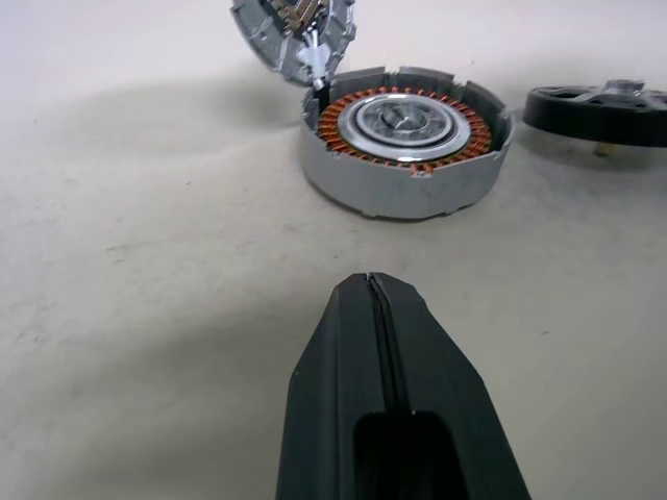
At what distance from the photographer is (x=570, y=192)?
183 mm

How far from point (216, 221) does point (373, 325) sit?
10.9 centimetres

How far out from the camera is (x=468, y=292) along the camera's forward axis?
0.465ft

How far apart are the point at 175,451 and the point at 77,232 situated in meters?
0.10

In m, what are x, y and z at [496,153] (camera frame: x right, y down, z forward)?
(0.063, -0.038, 0.159)

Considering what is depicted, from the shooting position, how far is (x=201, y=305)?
13.6cm

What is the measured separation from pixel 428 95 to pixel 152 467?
7.44 inches

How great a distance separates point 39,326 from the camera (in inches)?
5.10

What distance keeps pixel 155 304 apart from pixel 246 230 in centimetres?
4.4

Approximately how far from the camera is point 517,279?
0.478 feet

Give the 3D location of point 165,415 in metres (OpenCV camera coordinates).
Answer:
(-0.046, 0.045, 0.110)

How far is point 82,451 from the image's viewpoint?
0.340ft

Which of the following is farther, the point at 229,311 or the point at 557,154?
the point at 557,154

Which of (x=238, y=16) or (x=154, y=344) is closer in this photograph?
(x=154, y=344)

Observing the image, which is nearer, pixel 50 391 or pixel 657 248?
pixel 50 391

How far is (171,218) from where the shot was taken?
0.544 ft

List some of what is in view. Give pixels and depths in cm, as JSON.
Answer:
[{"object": "spoked rotor", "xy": [610, 109], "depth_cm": 16.6}]

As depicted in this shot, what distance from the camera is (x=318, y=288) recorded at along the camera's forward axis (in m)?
0.14
